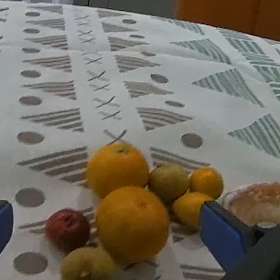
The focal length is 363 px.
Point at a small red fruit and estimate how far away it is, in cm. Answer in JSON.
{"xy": [68, 228], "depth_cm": 19.1}
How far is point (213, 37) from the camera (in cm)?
48.8
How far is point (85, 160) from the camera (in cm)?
25.2
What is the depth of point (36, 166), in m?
0.239
